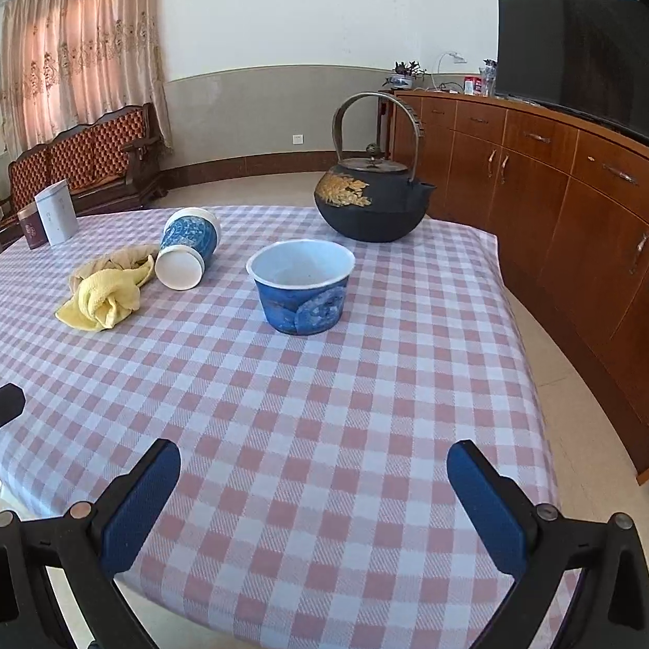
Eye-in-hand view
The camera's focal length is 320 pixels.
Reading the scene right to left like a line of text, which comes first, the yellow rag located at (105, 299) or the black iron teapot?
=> the black iron teapot
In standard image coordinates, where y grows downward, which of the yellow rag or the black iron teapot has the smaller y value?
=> the black iron teapot
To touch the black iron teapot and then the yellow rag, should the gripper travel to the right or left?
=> left
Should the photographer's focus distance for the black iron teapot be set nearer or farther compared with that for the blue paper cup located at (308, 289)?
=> farther
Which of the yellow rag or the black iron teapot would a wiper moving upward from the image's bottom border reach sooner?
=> the yellow rag
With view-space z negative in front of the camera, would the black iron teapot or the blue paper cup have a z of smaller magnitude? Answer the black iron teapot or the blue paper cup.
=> the blue paper cup
